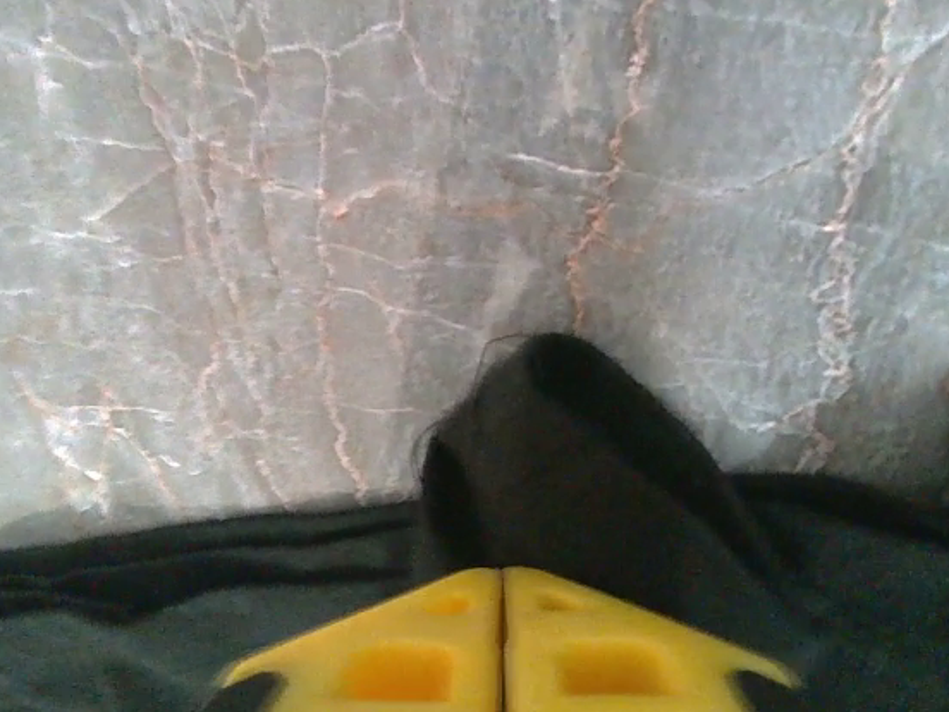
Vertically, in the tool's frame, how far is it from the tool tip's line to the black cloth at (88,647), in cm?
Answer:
Down 3.5 centimeters.
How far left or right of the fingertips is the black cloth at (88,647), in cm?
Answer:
Left 7.9 centimeters.
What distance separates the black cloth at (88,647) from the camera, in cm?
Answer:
Roughly 12.7 centimeters.
